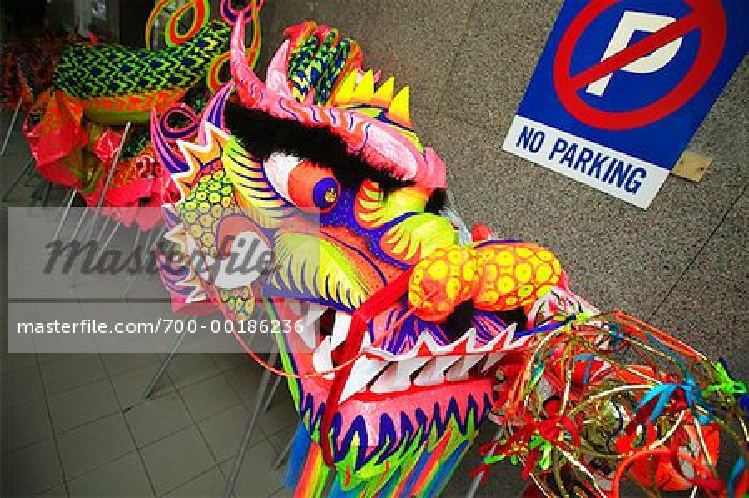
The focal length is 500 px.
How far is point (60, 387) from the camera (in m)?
1.746
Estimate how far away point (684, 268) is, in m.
1.157
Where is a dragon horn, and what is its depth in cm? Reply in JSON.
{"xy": [243, 70], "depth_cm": 115.5}
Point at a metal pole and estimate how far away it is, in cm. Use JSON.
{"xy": [110, 175], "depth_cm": 203.7}
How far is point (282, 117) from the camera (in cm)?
105.4
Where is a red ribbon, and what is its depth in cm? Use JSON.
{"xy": [355, 348], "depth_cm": 90.0}
